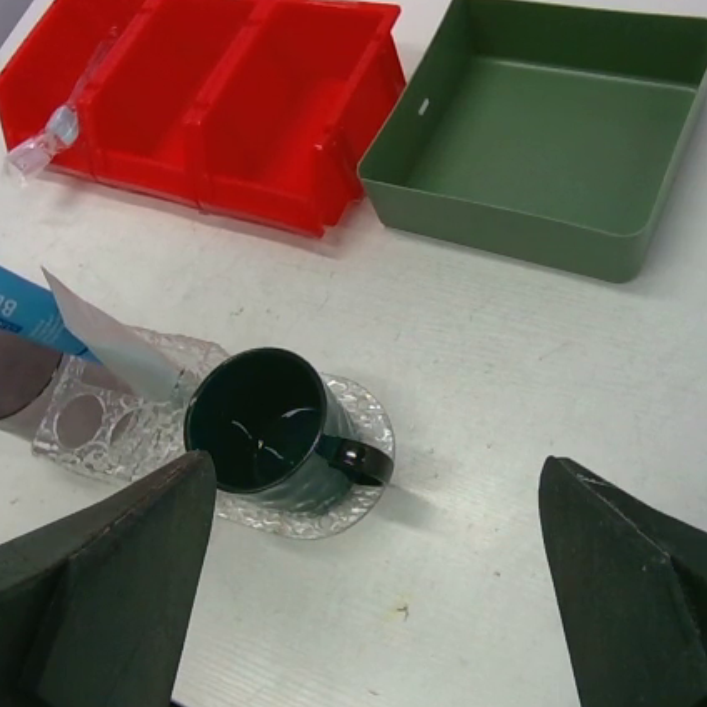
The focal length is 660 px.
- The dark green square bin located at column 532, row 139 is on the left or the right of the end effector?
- Right, no doubt.
